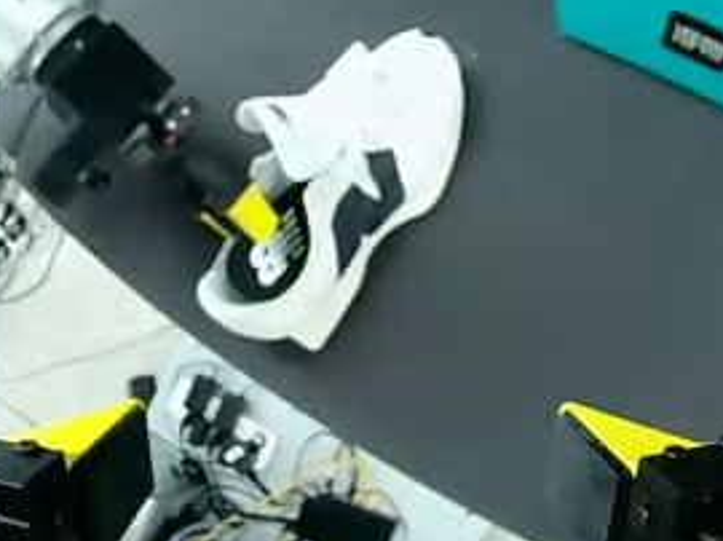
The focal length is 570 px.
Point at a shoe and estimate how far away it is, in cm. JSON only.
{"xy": [365, 145], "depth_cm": 41.8}
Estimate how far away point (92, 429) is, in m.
0.10
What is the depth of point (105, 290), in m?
1.52
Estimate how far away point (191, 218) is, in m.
0.55
